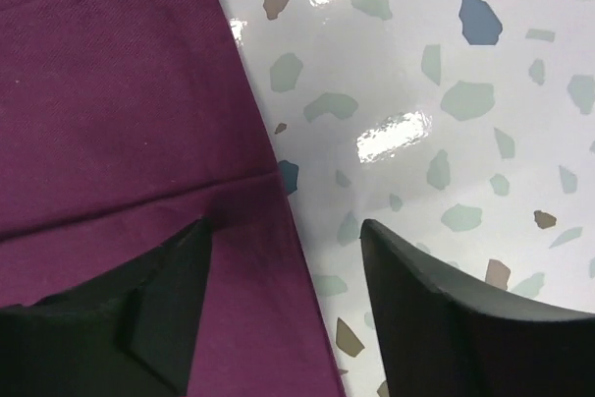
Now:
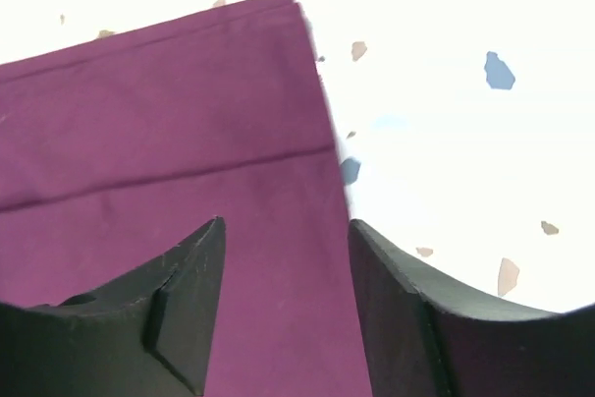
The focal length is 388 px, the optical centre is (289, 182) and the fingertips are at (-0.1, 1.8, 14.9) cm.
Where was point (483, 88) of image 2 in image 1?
[458, 47]
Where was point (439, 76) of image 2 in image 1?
[397, 32]
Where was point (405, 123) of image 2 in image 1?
[355, 104]
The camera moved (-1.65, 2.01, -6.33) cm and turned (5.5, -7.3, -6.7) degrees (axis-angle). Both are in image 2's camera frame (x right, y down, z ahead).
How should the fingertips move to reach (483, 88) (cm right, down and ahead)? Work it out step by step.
Same point in image 1: (458, 47)
Lens distortion: small
Corrected for the turn = (458, 47) rotated by (-5.5, 7.3, 6.7) degrees = (528, 104)
Shift in x = 528 - 483 = 45 px
Pixels from centre = 528 - 289 = 239 px
Depth = (focal length · move right - pixels from centre · move ahead) / shift = (388 · (-1.65) - 239 · (-6.33)) / 45 = (-640.2 - (-1512.87)) / 45 = 872.67 / 45 = 19.4 cm
Right of the camera ≈ 9.9 cm
Down from the camera ≈ -4.7 cm
From the fingertips = (right, down, depth) - fingertips = (9.9, -4.7, 19.4) - (-0.1, 1.8, 14.9) = (10.0, -6.5, 4.5) cm
Between the fingers? no
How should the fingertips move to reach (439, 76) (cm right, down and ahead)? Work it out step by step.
Same point in image 1: (397, 32)
Lens distortion: small
Corrected for the turn = (397, 32) rotated by (-5.5, 7.3, 6.7) degrees = (463, 84)
Shift in x = 463 - 439 = 24 px
Pixels from centre = 463 - 289 = 174 px
Depth = (focal length · move right - pixels from centre · move ahead) / shift = (388 · (-1.65) - 174 · (-6.33)) / 24 = (-640.2 - (-1101.42)) / 24 = 461.22 / 24 = 19.2 cm
Right of the camera = (x - centre x) · depth / focal length = (439 - 289) · 19.2 / 388 = 7.4 cm
Down from the camera = (y - centre y) · depth / focal length = (76 - 182) · 19.2 / 388 = -5.2 cm
From the fingertips = (right, down, depth) - fingertips = (7.4, -5.2, 19.2) - (-0.1, 1.8, 14.9) = (7.5, -7.0, 4.3) cm
Between the fingers? no
